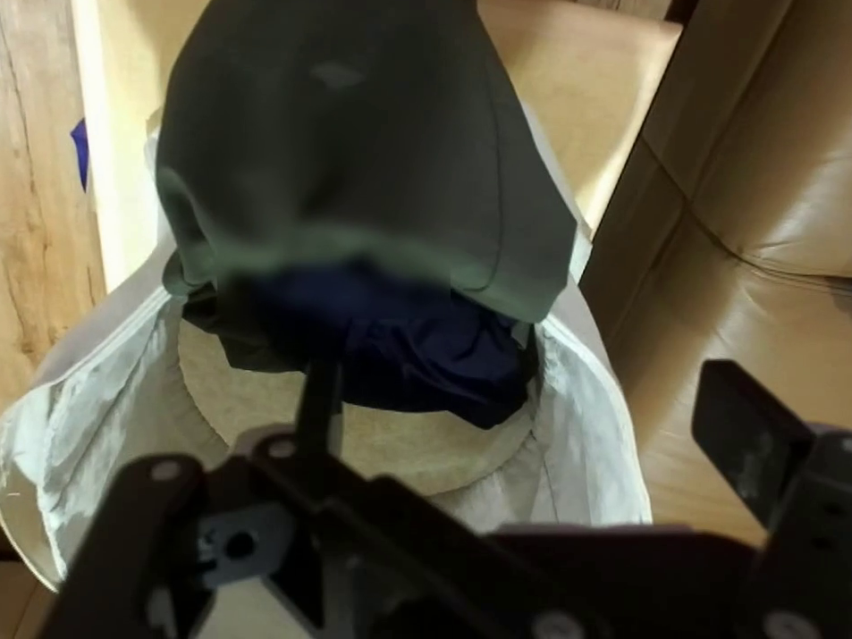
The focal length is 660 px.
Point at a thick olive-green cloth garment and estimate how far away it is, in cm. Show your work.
Pixel: (368, 156)
Edge pixels: (160, 132), (544, 163)
Apparent span = √((544 - 160)² + (163 - 132)²) = 385 px
Physical span ≈ 14.4 cm
Depth = focal length × physical span / apparent span = 660 × 14.4 / 385 = 24.7 cm
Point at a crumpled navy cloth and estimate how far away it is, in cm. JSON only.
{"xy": [440, 361], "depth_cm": 59.4}
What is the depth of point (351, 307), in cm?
57.2
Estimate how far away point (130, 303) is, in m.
0.258
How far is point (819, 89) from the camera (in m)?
0.625
